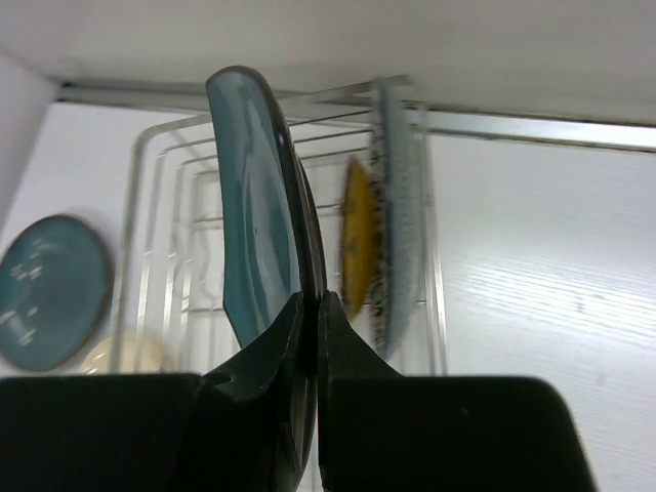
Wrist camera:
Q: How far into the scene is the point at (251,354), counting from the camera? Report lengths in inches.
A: It's roughly 3.5in from the lens.
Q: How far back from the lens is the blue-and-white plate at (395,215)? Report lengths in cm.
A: That's 21.4cm.
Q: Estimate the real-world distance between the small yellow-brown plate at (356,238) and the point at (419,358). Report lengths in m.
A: It comes to 0.168m.
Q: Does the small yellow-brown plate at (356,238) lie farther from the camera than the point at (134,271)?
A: No.
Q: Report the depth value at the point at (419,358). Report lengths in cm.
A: That's 40.2cm.
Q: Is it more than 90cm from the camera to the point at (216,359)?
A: No.
